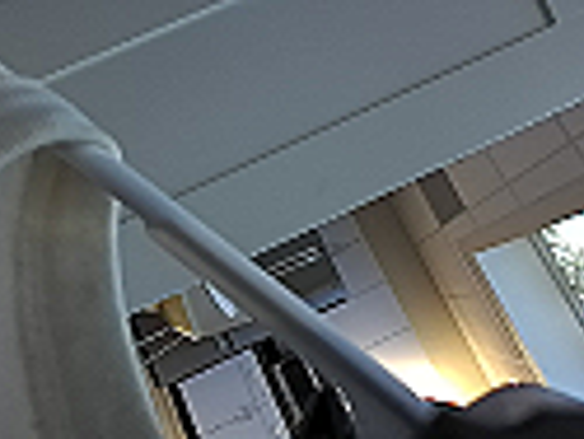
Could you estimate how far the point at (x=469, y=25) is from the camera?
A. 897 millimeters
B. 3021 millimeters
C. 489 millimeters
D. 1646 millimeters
C
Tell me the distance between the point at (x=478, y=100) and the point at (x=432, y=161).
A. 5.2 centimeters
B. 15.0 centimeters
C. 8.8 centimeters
C
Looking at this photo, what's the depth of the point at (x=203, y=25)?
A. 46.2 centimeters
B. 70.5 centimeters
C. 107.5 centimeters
A
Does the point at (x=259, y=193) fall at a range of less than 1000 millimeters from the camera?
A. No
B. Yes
B
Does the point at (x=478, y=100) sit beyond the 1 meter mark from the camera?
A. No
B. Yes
A
